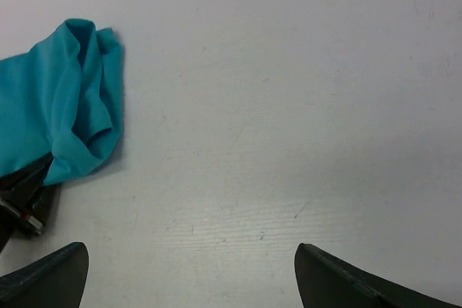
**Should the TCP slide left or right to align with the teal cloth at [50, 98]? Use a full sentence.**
Relative to the gripper, the teal cloth is on the left.

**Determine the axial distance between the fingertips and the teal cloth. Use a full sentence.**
To be level with the teal cloth, the gripper must still advance 0.275 m.

